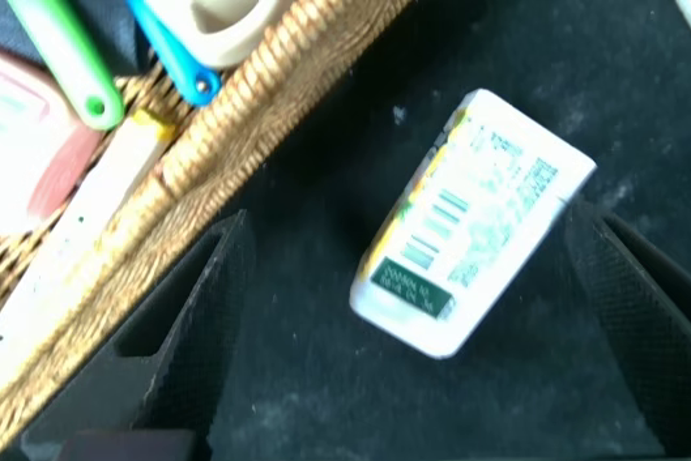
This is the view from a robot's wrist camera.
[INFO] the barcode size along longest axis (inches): 1
